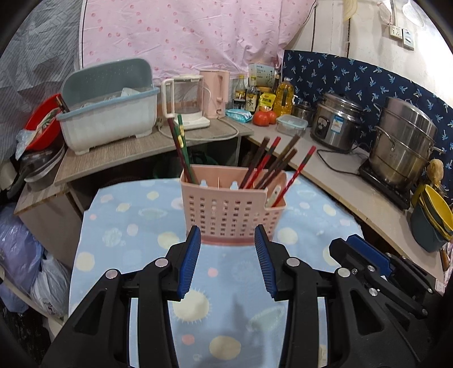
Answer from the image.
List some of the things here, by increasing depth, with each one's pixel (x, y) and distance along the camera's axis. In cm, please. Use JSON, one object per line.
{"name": "chopstick", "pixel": [295, 139], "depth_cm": 23.6}
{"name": "chopstick", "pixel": [283, 165], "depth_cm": 25.2}
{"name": "chopstick", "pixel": [170, 122], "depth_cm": 26.6}
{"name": "pink plastic basket", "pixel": [224, 215], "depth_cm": 29.9}
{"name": "chopstick", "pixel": [267, 156], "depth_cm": 30.4}
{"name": "white dish rack box", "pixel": [107, 102], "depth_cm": 42.5}
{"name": "silver rice cooker", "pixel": [337, 122], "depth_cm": 64.9}
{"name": "pink electric kettle", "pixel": [217, 81], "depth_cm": 70.3}
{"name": "clear plastic container", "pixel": [288, 124], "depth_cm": 76.4}
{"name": "red tomato", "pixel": [260, 118], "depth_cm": 84.8}
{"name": "red tomato", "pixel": [272, 116], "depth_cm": 88.6}
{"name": "yellow cooking oil bottle", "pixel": [283, 104], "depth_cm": 88.8}

